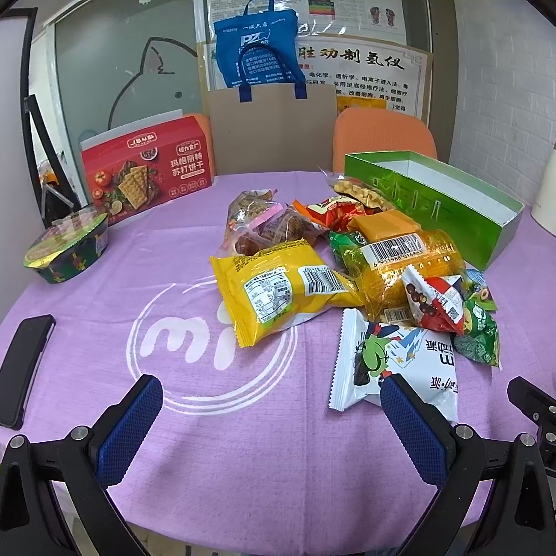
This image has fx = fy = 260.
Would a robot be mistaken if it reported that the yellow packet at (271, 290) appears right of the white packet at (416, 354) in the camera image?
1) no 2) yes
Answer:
2
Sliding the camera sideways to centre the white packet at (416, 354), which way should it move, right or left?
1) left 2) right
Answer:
2
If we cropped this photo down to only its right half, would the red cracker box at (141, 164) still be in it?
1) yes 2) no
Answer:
2
